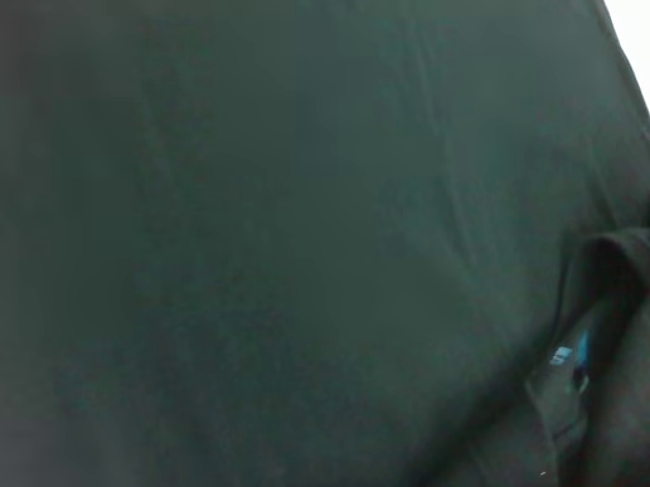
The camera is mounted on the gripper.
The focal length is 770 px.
Query: The point at (581, 35) is how far from the camera?
Options: 45.8 centimetres | 21.6 centimetres
Result: 45.8 centimetres
Query: What's the distance to the point at (105, 184) from the camera position?
Options: 19.5 centimetres | 35.9 centimetres
Result: 19.5 centimetres
Query: What is the Euclidean distance between the point at (581, 35) and the point at (207, 73)?
Options: 30.0 centimetres | 42.7 centimetres
Result: 30.0 centimetres
